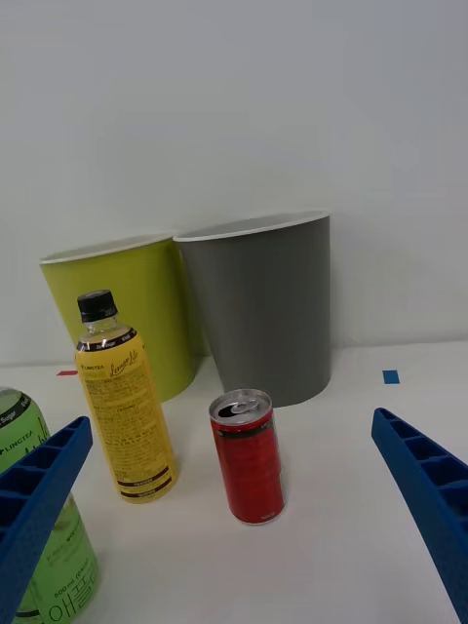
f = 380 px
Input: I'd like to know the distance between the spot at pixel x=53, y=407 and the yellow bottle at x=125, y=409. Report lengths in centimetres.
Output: around 32.4 centimetres
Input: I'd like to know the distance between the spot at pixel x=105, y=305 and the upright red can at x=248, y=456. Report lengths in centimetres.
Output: around 17.4 centimetres
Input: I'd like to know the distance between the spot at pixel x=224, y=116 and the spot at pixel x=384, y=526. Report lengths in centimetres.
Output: around 53.5 centimetres
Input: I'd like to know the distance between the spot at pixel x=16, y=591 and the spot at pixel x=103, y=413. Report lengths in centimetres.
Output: around 25.8 centimetres
